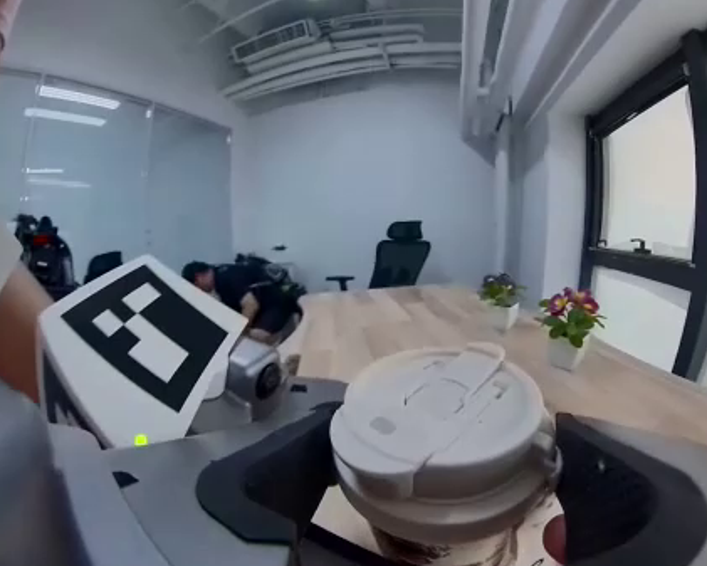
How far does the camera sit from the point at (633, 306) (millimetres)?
Approximately 710 millimetres.
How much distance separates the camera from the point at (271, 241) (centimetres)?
Its depth is about 329 centimetres.
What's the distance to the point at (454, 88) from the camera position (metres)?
2.21 metres.
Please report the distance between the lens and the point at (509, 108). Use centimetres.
It's about 161 centimetres away.
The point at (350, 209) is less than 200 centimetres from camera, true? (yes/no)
no
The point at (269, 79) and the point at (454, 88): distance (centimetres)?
The distance is about 209 centimetres.
